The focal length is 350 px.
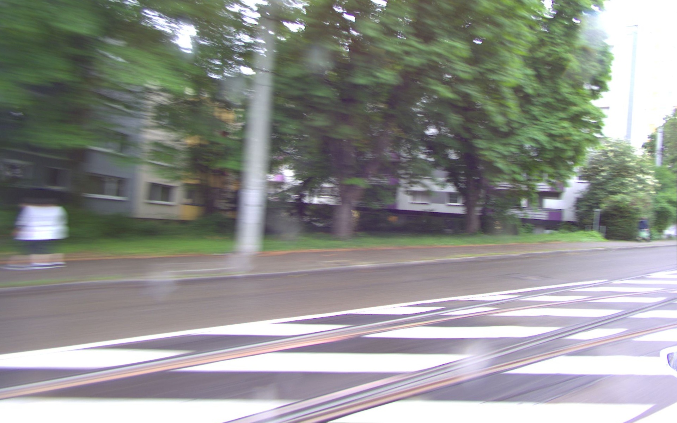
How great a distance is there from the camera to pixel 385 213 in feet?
134

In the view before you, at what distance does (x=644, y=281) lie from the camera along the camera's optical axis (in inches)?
315

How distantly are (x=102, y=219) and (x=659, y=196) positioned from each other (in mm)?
35962

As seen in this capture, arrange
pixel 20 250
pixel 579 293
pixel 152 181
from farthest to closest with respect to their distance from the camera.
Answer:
1. pixel 152 181
2. pixel 20 250
3. pixel 579 293

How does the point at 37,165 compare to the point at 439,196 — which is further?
the point at 439,196

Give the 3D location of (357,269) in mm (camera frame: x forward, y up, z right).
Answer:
(9481, -1445, 446)

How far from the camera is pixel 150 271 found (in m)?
7.80

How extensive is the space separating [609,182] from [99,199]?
36.4 m

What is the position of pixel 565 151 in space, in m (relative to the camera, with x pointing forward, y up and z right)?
(17.70, 3.05, 11.43)

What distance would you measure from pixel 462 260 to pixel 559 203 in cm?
2696

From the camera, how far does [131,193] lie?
76.4 feet

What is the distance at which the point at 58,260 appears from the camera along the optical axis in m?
8.25

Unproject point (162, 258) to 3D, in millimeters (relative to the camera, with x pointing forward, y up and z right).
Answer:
(9094, -1128, -4685)

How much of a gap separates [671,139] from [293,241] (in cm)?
5125

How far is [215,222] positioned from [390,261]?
10.8 metres

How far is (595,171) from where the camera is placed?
28.6 meters

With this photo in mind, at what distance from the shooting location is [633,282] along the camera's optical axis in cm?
789

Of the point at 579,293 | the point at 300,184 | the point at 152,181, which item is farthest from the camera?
the point at 300,184

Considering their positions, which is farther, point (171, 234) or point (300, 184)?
point (300, 184)

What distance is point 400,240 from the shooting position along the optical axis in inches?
620

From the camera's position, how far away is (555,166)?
1861cm

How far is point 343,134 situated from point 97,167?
55.7 feet

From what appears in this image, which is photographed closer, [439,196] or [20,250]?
[20,250]
